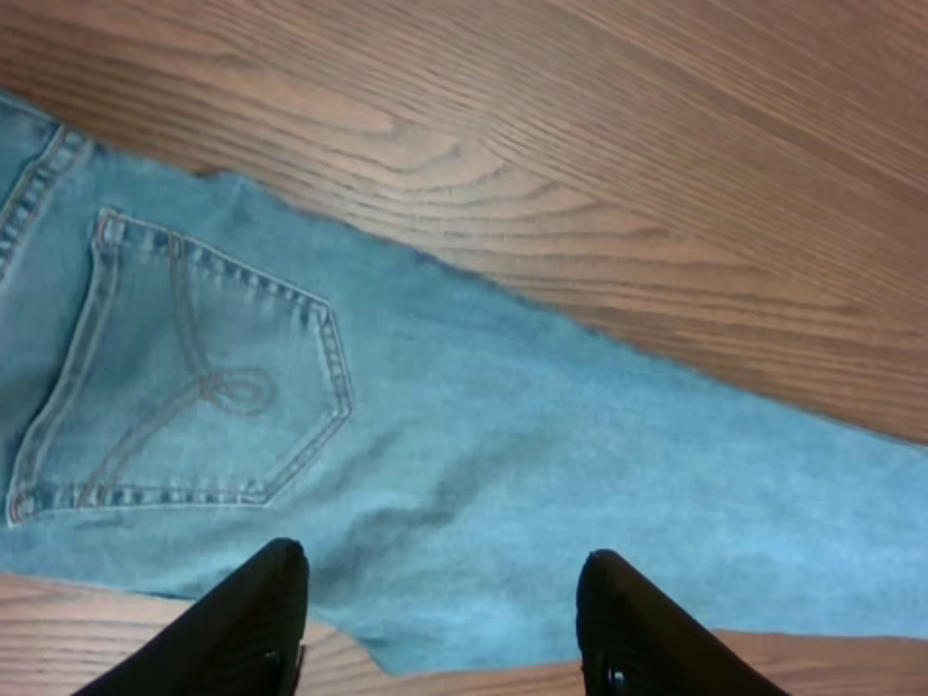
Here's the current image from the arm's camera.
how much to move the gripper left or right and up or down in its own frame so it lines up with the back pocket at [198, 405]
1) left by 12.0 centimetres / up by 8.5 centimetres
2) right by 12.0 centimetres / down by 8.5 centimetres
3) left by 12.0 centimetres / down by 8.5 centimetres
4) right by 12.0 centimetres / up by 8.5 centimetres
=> 3)
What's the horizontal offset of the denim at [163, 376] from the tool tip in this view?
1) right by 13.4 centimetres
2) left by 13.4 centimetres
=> 2)
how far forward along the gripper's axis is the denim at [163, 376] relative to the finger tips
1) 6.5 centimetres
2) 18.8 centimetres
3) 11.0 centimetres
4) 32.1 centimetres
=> 2)
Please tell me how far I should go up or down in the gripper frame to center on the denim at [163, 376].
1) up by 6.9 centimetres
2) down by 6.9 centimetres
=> 2)
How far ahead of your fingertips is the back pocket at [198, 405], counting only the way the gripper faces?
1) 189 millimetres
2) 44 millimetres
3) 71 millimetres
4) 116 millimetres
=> 1)
